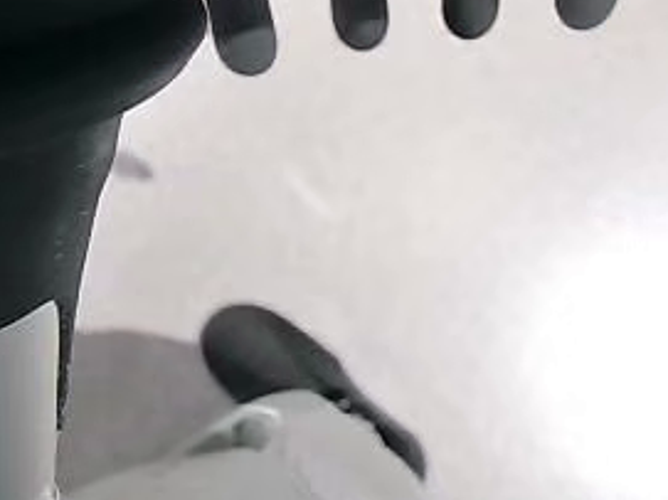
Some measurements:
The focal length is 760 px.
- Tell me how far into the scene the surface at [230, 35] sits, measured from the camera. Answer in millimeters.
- ~157 mm
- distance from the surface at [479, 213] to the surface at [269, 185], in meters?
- ~0.166 m
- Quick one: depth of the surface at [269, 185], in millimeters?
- ~604 mm
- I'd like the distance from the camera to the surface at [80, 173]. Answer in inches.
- ~3.0 in
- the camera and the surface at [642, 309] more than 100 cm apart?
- no
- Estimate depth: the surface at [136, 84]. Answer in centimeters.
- ~7.1 cm
